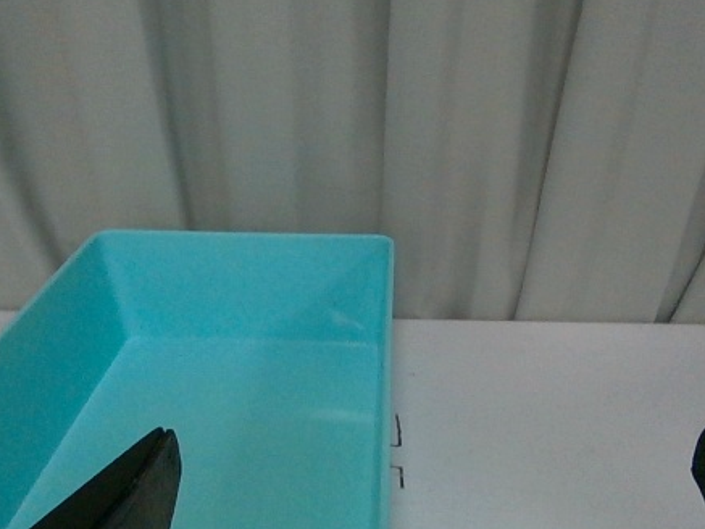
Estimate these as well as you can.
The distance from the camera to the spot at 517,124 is 0.494 m.
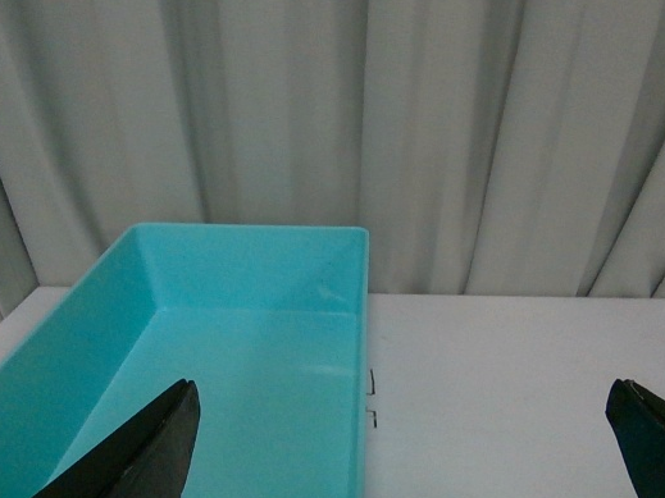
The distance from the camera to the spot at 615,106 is 0.463 m.
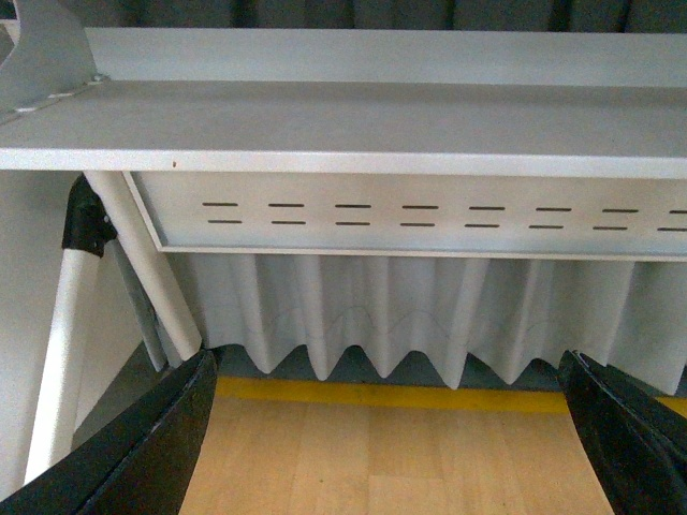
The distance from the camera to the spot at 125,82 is 0.551 m.
